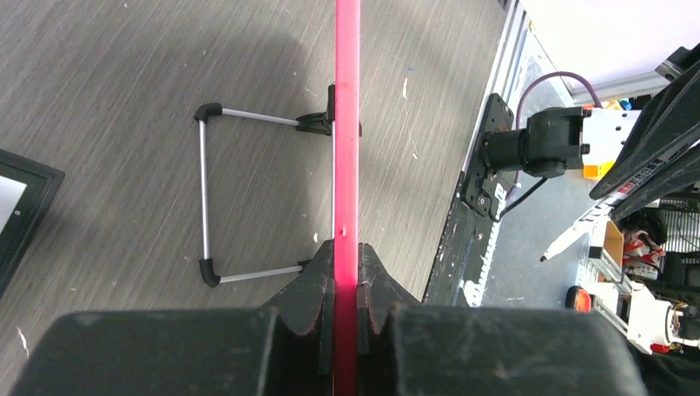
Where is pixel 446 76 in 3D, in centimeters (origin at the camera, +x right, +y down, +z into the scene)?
(14.1, -17.6, 54.5)

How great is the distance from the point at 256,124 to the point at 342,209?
28.2 cm

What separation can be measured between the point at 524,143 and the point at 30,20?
543 millimetres

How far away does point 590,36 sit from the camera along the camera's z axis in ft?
2.30

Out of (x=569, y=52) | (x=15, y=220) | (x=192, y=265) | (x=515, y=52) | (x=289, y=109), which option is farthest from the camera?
(x=569, y=52)

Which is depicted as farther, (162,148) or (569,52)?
(569,52)

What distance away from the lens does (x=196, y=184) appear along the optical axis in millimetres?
322

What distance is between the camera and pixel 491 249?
60.4cm

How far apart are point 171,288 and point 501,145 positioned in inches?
18.66

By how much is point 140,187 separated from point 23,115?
8.4 centimetres

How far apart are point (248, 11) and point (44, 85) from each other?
0.18 metres

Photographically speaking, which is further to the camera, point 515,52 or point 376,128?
point 515,52

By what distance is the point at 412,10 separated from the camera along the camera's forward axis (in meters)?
0.50

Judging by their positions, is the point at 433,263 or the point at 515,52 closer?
the point at 433,263

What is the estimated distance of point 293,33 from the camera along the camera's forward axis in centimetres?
38.5

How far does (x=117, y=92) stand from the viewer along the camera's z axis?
28.6 cm

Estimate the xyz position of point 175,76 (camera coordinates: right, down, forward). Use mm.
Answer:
(-145, -101, 313)

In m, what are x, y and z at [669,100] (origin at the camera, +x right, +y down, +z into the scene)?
(0.195, -0.060, 0.227)

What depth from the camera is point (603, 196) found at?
0.797 ft

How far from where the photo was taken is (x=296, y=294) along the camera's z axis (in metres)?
0.09

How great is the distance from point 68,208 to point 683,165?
15.41 inches

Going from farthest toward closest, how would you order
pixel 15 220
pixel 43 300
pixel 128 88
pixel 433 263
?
pixel 433 263
pixel 128 88
pixel 43 300
pixel 15 220

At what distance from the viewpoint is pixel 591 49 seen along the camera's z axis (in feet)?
2.37
